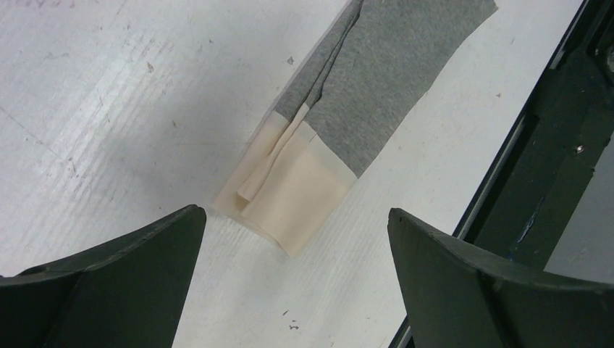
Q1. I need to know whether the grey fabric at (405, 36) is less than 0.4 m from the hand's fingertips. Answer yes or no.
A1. yes

